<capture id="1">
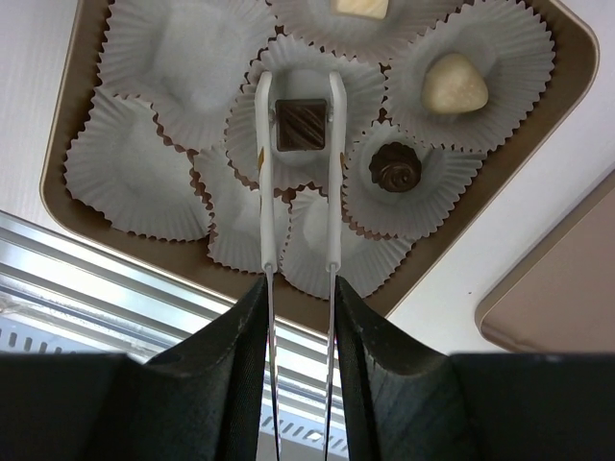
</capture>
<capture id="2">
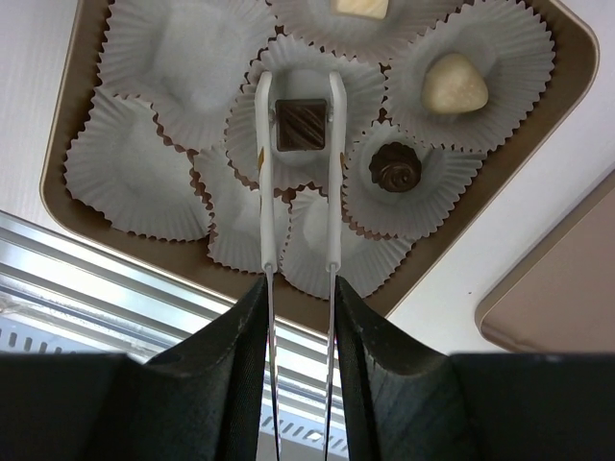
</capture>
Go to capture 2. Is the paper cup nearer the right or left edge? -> right
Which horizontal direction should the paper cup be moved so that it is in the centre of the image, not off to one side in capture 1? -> left
